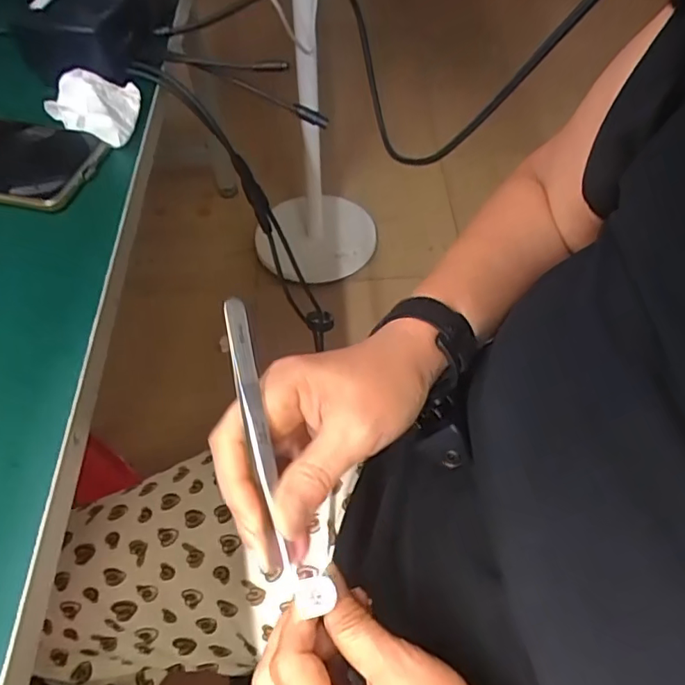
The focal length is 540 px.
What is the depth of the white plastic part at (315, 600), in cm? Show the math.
Edge pixels: (315, 576), (315, 618)
Actual span across the view ≈ 2.0 cm
Span in the image = 618 − 576 = 42 px
Depth = focal length × actual span ÷ span in the image = 540 × 2.0 ÷ 42 = 25.7 cm
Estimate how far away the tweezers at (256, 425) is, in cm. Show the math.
Edge pixels: (234, 297), (291, 584)
Actual span across the view ≈ 13.0 cm
Span in the image = √((291 − 234)² + (584 − 297)²) = 293 px
Depth = focal length × actual span ÷ span in the image = 540 × 13.0 ÷ 293 = 24.0 cm
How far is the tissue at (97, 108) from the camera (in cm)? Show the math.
Edge pixels: (44, 101), (131, 136)
Actual span across the view ≈ 6.7 cm
Span in the image = √((131 − 44)² + (136 − 101)²) = 94 px
Depth = focal length × actual span ÷ span in the image = 540 × 6.7 ÷ 94 = 38.5 cm
